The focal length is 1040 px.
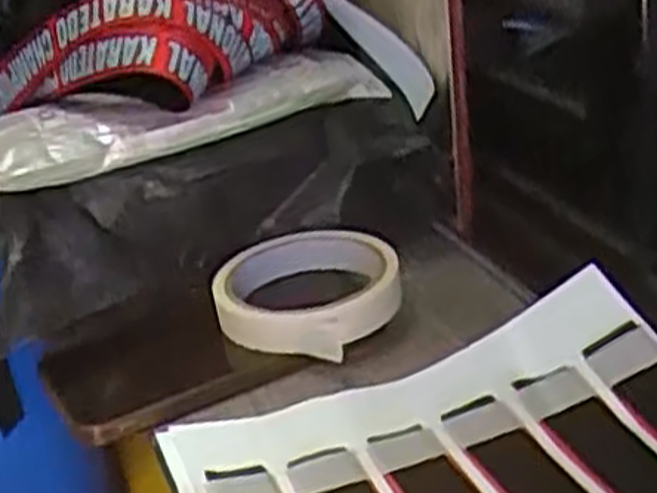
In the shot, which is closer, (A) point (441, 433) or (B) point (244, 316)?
(A) point (441, 433)

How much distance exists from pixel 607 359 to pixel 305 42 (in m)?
0.296

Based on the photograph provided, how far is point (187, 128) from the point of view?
54.0 centimetres

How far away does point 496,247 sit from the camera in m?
0.553

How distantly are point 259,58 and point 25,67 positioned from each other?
0.130m

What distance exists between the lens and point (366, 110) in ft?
1.927

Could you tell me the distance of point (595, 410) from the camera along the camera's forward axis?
44.1 centimetres

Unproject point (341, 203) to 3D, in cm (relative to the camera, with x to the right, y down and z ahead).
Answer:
(0.7, -2.3, 57.4)

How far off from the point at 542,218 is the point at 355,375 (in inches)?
5.04

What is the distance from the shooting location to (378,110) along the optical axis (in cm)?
59.2

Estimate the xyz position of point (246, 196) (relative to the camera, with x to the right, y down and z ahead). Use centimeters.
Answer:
(-4.4, -2.7, 56.3)

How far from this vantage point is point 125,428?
463mm

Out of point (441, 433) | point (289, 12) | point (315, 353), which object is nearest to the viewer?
point (441, 433)

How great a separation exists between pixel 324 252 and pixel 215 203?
0.216 feet

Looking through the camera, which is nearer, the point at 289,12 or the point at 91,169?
the point at 91,169

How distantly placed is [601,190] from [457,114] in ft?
0.339

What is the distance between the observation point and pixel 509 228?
54.5 centimetres

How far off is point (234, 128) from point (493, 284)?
159 mm

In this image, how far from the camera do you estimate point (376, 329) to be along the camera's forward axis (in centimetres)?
50.7

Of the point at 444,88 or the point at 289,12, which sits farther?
the point at 289,12

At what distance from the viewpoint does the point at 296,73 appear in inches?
22.05

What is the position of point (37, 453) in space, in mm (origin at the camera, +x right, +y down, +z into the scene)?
(-218, 155, 774)

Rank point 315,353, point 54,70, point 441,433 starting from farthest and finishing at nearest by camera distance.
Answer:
point 54,70
point 315,353
point 441,433
